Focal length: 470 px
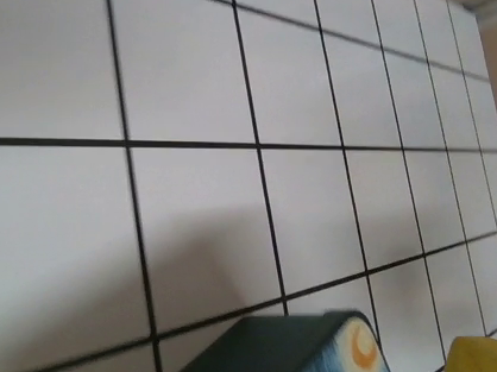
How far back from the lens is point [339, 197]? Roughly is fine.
0.37 m
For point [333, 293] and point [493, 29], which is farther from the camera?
point [493, 29]
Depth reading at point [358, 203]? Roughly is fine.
0.38 m
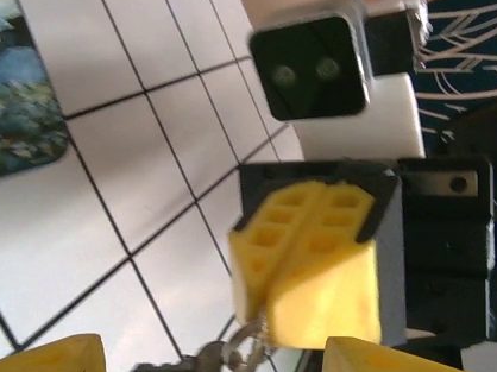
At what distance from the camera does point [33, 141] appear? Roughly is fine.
0.18 m
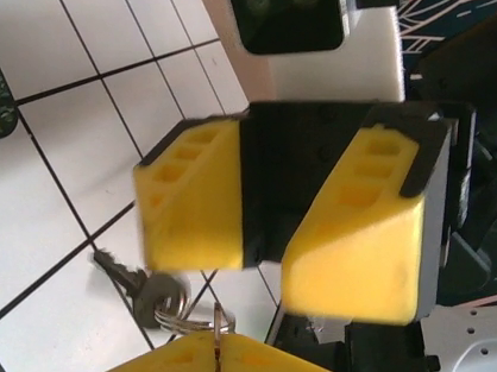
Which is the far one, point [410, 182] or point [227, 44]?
point [227, 44]
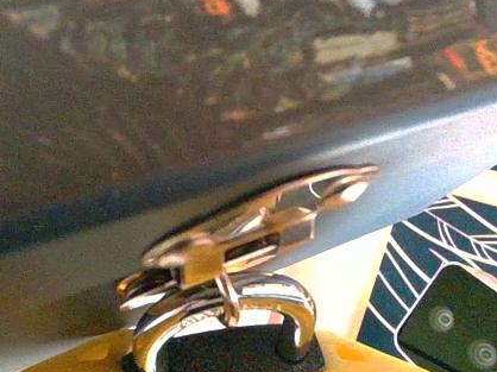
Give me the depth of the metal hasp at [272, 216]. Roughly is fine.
0.06 m
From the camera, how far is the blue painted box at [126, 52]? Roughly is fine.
0.05 m
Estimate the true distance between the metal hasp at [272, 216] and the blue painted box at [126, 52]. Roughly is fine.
0.03 m
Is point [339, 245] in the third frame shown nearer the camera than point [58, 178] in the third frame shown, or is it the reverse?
point [339, 245] in the third frame shown
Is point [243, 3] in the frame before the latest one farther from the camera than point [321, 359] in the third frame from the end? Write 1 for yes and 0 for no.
0
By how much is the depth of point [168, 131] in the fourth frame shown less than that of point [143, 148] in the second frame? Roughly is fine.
0.31 m
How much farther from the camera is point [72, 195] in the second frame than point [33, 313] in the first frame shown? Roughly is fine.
0.09 m
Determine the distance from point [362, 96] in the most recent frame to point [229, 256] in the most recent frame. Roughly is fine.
0.03 m
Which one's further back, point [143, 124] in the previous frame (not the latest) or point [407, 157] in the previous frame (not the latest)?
point [143, 124] in the previous frame (not the latest)
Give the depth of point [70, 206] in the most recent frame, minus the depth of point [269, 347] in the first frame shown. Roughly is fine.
-0.18 m
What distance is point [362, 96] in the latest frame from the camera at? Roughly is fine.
0.06 m
